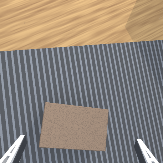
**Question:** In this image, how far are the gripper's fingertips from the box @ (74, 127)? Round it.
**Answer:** 7 cm

